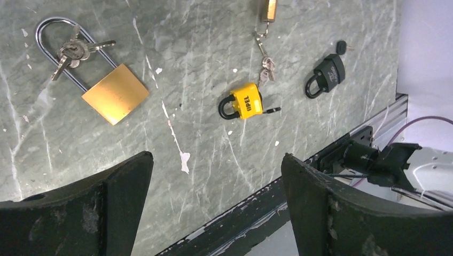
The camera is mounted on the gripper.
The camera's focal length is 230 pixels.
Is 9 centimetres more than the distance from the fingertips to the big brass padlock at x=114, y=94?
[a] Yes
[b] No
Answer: b
